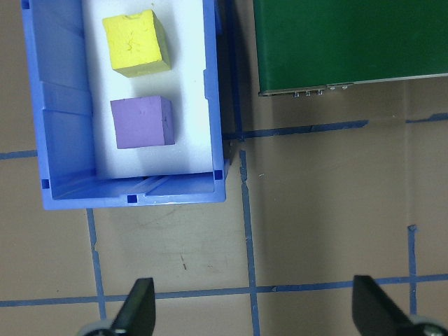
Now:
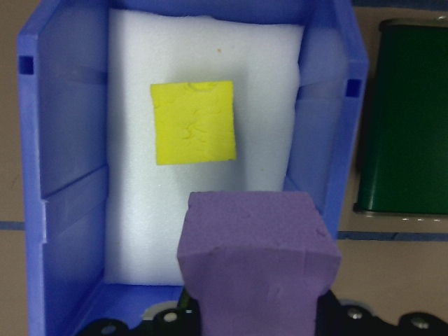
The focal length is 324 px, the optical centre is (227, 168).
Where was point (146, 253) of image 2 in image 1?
[123, 153]
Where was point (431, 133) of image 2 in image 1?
[296, 29]
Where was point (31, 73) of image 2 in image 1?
[28, 7]
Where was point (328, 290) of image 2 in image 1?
on the gripper
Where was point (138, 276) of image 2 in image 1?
[120, 170]
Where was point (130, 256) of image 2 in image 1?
[112, 157]
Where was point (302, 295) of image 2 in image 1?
moved
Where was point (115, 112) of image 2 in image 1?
[92, 54]
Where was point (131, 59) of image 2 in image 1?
[98, 18]
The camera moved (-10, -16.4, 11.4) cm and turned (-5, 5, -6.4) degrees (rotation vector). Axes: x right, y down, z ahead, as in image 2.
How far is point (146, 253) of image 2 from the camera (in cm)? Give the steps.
Match in image 1: (123, 153)
Lens distortion: small
With the camera's turn undone = (123, 153) rotated by (5, -5, 6.4) degrees = (94, 110)
Shift in y = 110 - 253 = -143 px
Pixels from centre = 110 - 168 = -58 px
Depth = (focal length * move down - pixels from centre * move ahead) / shift = (324 * (-16.4) - (-58) * 11.4) / (-143) = (-5313.6 - (-661.2)) / (-143) = -4652.4 / (-143) = 32.5 cm
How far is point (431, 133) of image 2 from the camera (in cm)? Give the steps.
Match in image 1: (296, 29)
Lens distortion: small
With the camera's turn undone = (296, 29) rotated by (5, -5, 6.4) degrees = (286, 4)
Shift in x = 286 - 431 = -145 px
Pixels from centre = 286 - 227 = 59 px
Depth = (focal length * move right - pixels from centre * move ahead) / shift = (324 * (-10) - 59 * 11.4) / (-145) = (-3240 - 672.6) / (-145) = -3912.6 / (-145) = 27.0 cm
